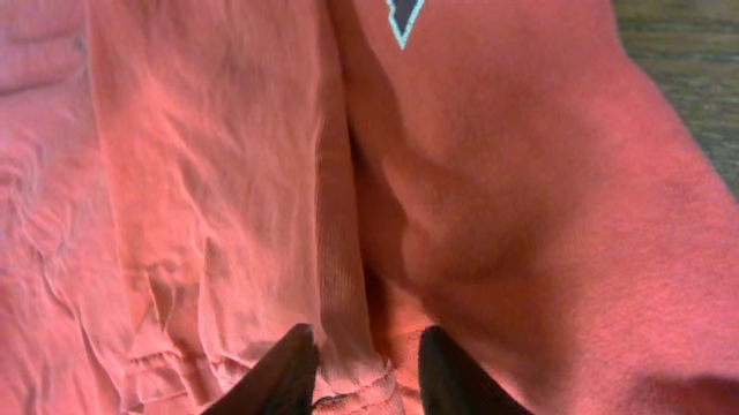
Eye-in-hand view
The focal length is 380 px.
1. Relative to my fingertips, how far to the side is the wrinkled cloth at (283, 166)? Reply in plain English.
It's 2.6 centimetres left.
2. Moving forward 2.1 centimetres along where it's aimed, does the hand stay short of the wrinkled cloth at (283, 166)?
yes
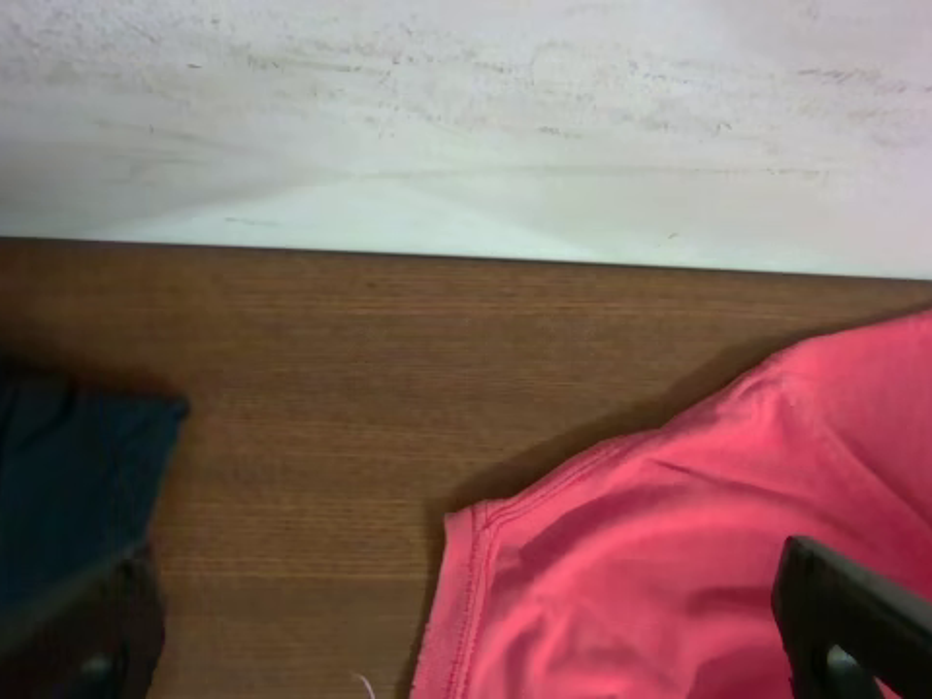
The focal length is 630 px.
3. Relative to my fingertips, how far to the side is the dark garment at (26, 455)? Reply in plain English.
It's 15.6 centimetres left.
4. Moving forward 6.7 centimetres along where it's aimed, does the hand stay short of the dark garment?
yes
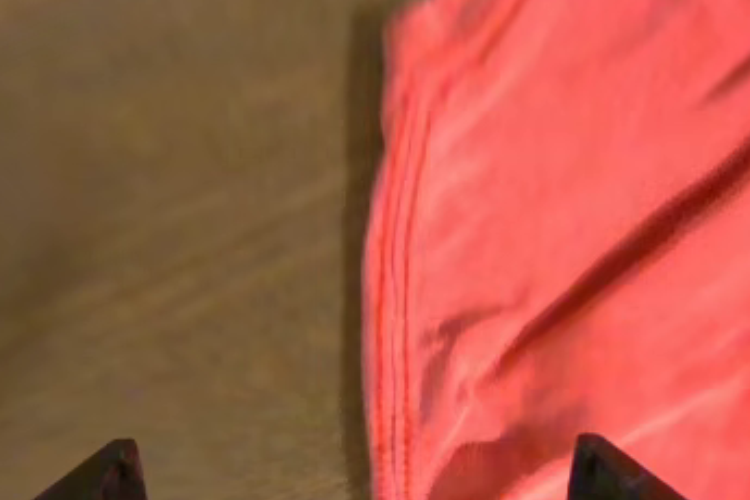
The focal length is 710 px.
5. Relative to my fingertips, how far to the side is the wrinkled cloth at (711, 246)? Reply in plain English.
It's 9.7 centimetres right.
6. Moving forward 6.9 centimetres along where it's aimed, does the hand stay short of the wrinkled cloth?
yes
